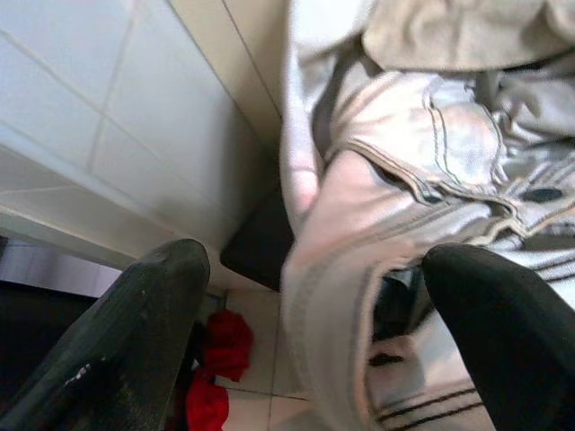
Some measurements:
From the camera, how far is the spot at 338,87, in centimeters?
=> Approximately 23.7 cm.
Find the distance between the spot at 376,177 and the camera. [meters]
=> Approximately 0.171 m.
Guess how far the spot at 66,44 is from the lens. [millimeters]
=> Approximately 233 mm.
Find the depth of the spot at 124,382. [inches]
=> Approximately 2.4 in.
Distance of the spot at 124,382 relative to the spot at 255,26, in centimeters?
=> Approximately 39.7 cm.
